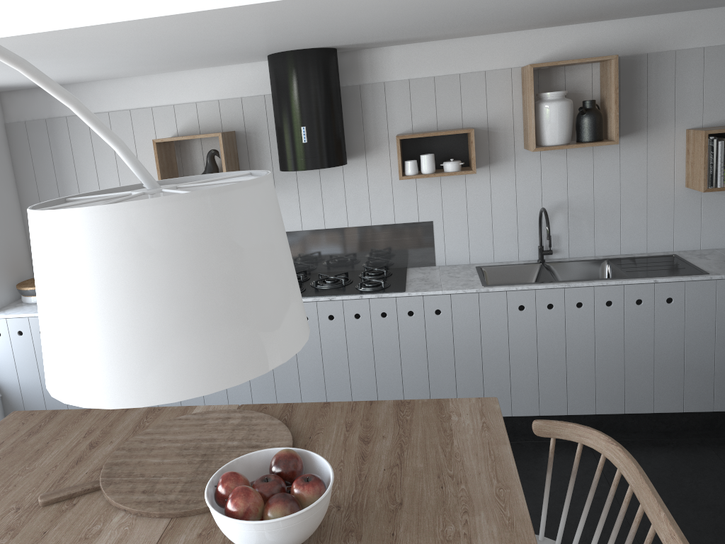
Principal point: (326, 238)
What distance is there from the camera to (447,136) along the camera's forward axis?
3882 millimetres

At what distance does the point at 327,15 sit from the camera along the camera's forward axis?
95.9 inches

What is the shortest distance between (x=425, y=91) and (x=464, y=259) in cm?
109

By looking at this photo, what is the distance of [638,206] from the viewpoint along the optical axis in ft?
12.5

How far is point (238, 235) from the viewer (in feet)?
3.05

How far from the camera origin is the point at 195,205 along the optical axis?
0.89 m

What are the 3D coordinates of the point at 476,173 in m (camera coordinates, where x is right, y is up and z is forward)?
(0.94, 0.40, 3.90)

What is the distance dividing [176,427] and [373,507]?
2.71ft

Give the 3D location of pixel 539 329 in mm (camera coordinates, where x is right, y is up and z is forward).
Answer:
(1185, -502, 3470)

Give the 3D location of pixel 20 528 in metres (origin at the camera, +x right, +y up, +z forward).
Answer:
(-0.84, -0.79, 1.72)

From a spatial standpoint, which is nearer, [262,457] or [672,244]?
[262,457]

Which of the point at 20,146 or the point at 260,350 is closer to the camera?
the point at 260,350

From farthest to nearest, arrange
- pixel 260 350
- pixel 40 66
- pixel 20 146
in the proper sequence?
1. pixel 20 146
2. pixel 40 66
3. pixel 260 350

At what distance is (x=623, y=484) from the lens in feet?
10.1

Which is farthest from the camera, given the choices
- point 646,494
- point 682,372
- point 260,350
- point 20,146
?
point 20,146

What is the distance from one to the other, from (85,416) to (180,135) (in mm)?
2211

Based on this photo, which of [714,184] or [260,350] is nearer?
[260,350]

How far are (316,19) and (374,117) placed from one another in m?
1.47

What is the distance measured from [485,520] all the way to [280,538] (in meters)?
0.52

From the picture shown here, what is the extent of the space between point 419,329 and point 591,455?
1118 millimetres

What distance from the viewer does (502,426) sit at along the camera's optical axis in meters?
1.99

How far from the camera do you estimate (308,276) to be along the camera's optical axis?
13.3 feet

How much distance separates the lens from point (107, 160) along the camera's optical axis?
423 centimetres
